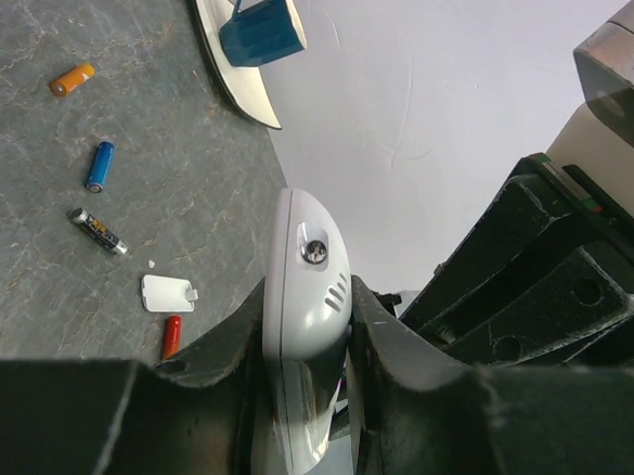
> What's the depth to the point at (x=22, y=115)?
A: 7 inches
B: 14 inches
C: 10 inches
C
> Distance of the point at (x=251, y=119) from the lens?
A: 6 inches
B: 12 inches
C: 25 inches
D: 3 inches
C
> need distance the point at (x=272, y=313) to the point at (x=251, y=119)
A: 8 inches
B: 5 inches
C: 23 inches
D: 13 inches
C
